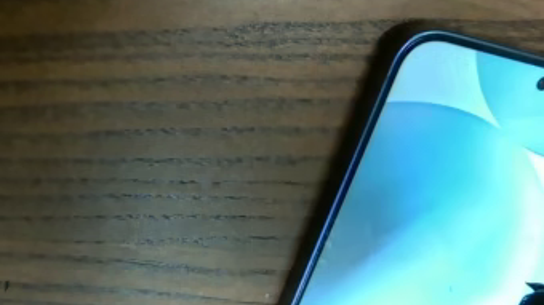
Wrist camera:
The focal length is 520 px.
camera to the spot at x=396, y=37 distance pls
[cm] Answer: The spot at x=396, y=37 sits about 12.0 centimeters away.
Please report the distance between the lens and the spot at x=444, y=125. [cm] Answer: Close to 12.4 centimeters.
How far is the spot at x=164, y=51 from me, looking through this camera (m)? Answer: Maybe 0.111 meters.
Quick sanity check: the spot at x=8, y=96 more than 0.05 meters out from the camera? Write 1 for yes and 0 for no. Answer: 1
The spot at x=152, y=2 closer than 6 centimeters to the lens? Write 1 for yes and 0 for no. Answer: 0
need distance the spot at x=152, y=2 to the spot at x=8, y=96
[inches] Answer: Roughly 1.5 inches.
